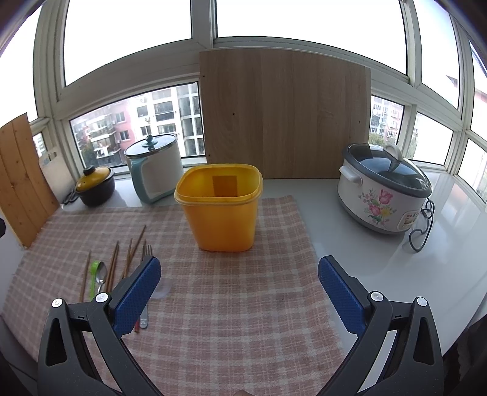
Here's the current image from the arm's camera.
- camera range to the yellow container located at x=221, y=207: 28cm.
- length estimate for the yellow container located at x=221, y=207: 17cm.
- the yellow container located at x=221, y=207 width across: 12cm.
